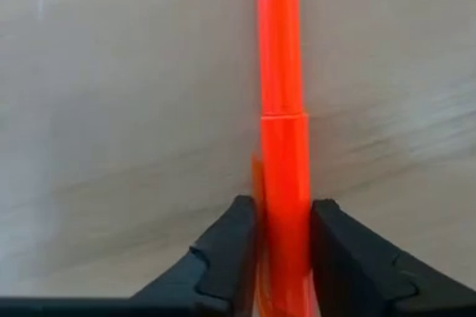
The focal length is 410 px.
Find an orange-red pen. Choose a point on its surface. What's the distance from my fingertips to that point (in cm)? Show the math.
Where the fingertips would meet: pixel (289, 219), depth: about 11.0 cm
Orange-red pen: pixel (278, 58), depth: about 10.0 cm
Forward = object depth - fingertip depth = 10.0 - 11.0 = -1.0 cm
Right of the fingertips: about -0.4 cm
Down from the fingertips: about -4.1 cm
Straight-line distance = sqrt(forward^2 + right^2 + down^2) = sqrt((-1.0)^2 + (-0.4)^2 + (-4.1)^2) = 4.2 cm
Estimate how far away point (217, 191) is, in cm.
11.3
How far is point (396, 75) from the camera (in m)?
0.11
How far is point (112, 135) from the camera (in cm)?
11.3
